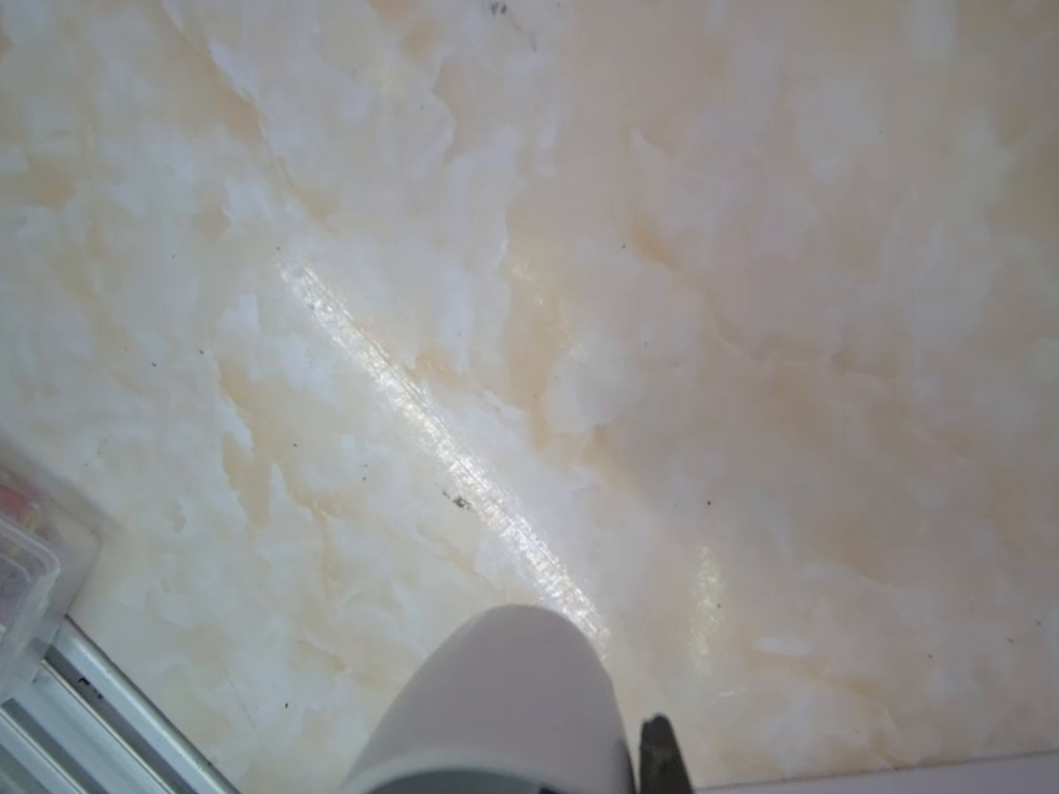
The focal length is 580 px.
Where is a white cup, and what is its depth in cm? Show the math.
Pixel: (502, 726)
Edges: (347, 776), (630, 767)
Span in pixels = sqrt((630 - 347)**2 + (776 - 767)**2) = 283 px
Physical span ~ 3.7 cm
Distance = focal length * physical span / span in pixels = 580 * 3.7 / 283 = 7.6 cm
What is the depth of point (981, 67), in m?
0.146
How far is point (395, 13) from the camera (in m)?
0.154
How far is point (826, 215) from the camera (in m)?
0.156
